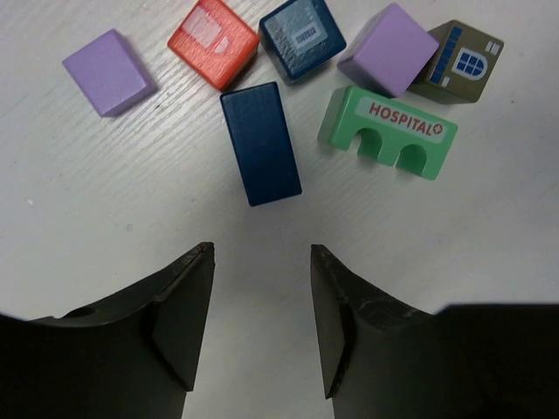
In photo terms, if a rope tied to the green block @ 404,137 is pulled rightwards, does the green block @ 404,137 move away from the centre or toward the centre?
away from the centre
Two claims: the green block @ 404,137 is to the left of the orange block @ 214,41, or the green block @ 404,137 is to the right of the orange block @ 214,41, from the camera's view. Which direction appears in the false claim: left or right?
left
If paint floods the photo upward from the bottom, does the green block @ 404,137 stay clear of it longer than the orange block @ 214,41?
no
